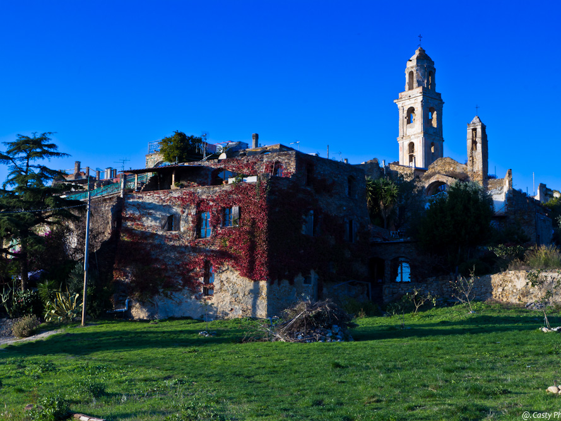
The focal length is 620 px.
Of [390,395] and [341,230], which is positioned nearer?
[390,395]

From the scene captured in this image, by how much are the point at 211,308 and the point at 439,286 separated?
13293 mm

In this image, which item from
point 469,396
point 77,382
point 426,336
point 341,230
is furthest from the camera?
point 341,230

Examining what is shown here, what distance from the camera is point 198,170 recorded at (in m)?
42.0

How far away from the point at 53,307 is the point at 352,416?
2830 centimetres

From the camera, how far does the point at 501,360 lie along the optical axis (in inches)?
683

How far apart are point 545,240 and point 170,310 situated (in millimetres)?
31196

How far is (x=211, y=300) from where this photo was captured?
36.0 metres

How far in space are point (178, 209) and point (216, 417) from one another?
26581 millimetres

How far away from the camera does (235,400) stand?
535 inches

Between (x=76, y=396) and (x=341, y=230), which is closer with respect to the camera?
(x=76, y=396)

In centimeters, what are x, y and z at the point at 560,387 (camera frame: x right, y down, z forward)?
(569, 360, 1253)

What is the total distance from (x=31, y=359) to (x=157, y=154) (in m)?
36.5

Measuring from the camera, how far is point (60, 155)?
40.8 metres

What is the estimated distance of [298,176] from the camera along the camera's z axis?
3815 centimetres

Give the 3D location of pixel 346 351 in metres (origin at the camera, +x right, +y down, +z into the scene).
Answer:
(2.16, 4.66, 20.33)

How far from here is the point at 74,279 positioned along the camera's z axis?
36.9m

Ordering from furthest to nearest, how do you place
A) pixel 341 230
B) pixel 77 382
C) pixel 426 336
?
pixel 341 230
pixel 426 336
pixel 77 382

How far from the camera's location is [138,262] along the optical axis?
124 ft

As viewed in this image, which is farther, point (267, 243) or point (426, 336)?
point (267, 243)

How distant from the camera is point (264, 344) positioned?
23.3 metres

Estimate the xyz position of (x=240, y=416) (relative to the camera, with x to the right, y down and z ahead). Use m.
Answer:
(-0.78, 4.05, 12.16)

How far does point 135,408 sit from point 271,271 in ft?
72.8
